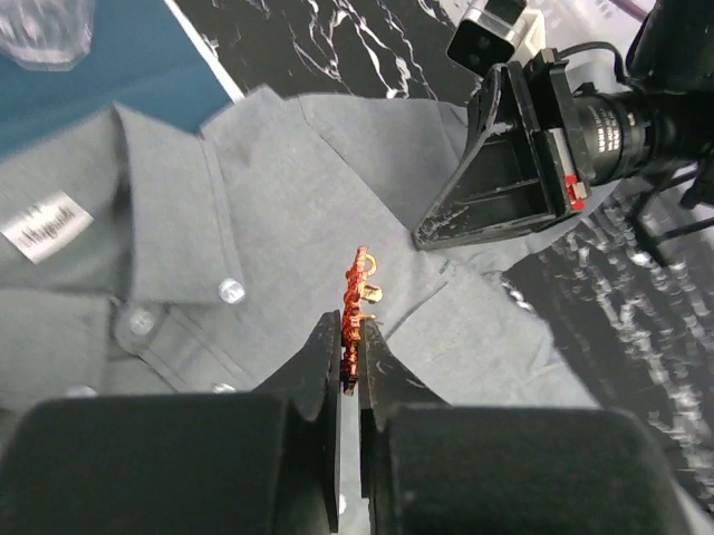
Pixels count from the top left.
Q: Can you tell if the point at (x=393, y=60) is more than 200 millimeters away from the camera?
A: yes
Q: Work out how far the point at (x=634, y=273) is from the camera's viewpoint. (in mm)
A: The point at (x=634, y=273) appears at a camera distance of 459 millimeters.
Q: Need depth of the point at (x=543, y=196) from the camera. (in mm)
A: Along the camera's viewing axis, the point at (x=543, y=196) is 249 millimeters out.
